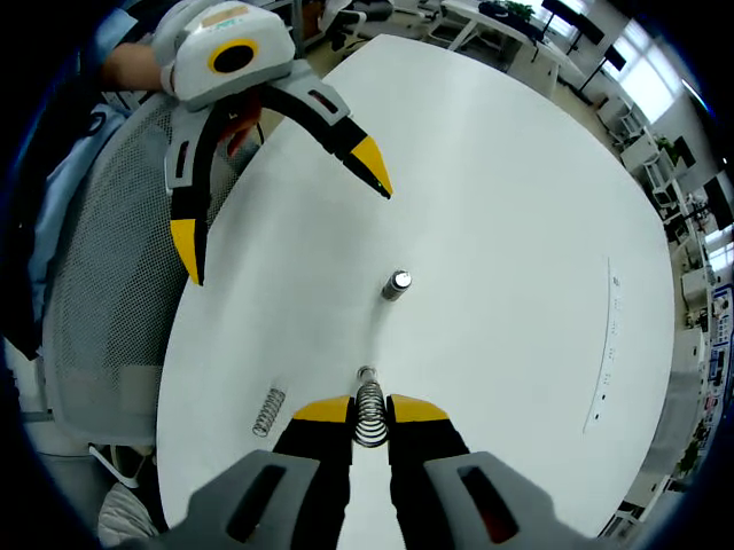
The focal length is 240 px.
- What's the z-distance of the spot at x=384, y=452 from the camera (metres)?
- 0.198m
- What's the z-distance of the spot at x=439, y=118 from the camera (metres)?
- 0.292m
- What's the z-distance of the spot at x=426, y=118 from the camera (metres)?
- 0.289m
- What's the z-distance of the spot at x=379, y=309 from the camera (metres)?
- 0.228m
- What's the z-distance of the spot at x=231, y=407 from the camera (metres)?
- 0.195m
